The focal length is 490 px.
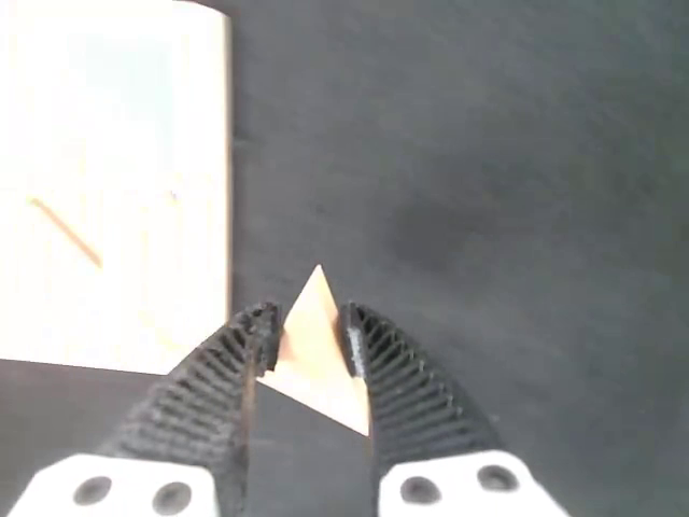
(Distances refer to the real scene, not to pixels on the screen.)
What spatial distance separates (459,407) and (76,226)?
0.436 ft

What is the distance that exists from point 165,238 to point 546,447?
0.161 meters

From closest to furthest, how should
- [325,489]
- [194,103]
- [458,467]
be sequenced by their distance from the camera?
[458,467] → [194,103] → [325,489]

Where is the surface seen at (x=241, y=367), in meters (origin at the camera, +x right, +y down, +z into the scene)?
(-0.020, 0.024, 0.102)

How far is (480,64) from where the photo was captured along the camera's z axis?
0.152 meters

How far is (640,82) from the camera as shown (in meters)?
0.154

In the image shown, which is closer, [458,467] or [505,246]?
[458,467]

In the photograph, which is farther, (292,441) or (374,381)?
(292,441)

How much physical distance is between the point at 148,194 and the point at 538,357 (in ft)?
0.483

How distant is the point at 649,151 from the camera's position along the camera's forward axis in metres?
0.160

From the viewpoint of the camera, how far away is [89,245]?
16.1 centimetres

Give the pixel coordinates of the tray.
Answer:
(220, 215)

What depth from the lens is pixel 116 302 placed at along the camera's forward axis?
6.55 inches

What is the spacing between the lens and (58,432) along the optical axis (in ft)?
0.605

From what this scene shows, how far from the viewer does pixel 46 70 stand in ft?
0.481

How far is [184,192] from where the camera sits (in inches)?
6.18

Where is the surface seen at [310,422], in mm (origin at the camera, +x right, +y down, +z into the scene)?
(-10, 65, 185)
